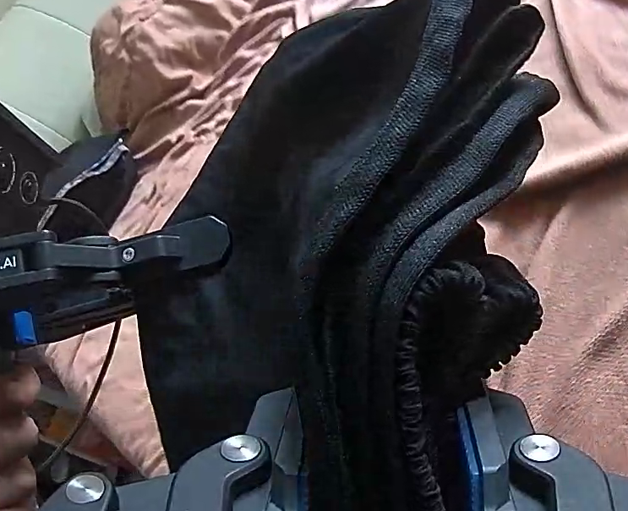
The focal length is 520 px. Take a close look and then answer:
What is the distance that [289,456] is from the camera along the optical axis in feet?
0.27

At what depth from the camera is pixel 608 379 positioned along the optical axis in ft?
0.49

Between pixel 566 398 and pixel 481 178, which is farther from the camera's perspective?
pixel 566 398

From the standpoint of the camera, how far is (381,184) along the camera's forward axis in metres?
0.09

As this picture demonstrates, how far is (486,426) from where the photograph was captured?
3.31 inches

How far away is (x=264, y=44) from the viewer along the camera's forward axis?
23.71 inches

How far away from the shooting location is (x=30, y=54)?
1.07 metres

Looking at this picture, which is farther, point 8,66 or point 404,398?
point 8,66

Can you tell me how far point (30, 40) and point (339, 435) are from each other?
52.19 inches

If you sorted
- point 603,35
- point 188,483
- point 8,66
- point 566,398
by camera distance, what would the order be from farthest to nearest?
1. point 8,66
2. point 603,35
3. point 566,398
4. point 188,483

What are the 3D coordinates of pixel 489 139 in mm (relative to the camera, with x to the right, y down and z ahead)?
(30, -20, 85)

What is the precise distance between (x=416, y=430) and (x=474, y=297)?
0.03 metres

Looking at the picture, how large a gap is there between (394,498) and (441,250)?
0.153 ft

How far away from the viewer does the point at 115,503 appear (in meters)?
0.07

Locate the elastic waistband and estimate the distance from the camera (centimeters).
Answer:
(461,315), 8.7 centimeters

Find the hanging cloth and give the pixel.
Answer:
[310,122]

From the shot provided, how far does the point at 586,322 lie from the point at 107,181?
26.03 inches

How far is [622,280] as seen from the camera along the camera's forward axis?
16.3cm

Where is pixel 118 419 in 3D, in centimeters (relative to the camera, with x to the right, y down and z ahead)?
(-14.3, 11.8, 34.6)
